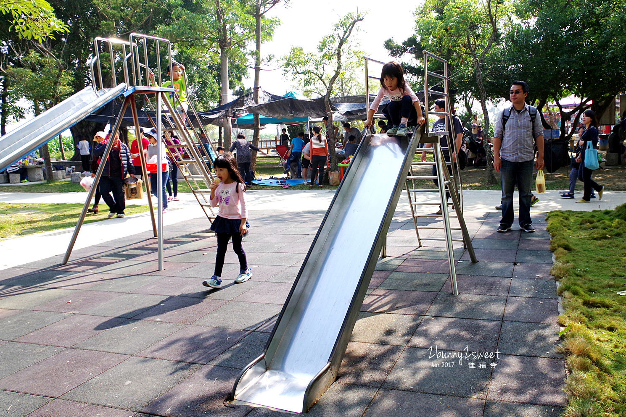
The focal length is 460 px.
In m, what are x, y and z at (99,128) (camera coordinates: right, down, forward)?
(-12.12, -4.57, 26.22)

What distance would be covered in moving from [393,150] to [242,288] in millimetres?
2148

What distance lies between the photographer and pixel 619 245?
18.0 feet

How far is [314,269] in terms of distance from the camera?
3.62m

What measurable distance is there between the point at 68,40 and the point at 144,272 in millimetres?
22955

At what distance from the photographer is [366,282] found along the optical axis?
10.7 feet

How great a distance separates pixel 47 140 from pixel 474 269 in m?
4.58

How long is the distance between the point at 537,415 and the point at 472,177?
503 inches

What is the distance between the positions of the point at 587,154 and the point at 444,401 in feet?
23.6

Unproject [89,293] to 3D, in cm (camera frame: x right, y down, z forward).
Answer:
(-247, 94, 510)

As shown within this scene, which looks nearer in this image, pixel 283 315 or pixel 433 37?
pixel 283 315

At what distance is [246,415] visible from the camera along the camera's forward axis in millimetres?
2612

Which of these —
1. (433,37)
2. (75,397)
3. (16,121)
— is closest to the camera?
(75,397)

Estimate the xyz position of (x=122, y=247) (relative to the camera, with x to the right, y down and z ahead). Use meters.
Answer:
(-2.99, 0.62, 7.27)

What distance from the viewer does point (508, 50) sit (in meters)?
15.6

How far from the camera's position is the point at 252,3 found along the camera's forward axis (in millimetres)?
20078

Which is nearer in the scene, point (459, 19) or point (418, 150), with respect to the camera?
point (418, 150)

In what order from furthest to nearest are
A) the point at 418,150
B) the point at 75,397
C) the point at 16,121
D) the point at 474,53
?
the point at 16,121, the point at 474,53, the point at 418,150, the point at 75,397

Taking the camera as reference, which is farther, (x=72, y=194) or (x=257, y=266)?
(x=72, y=194)

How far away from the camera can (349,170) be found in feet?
14.5

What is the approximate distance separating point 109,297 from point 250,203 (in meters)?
6.85

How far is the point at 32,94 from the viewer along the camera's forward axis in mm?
18076

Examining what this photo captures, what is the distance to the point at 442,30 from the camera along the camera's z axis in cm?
1537
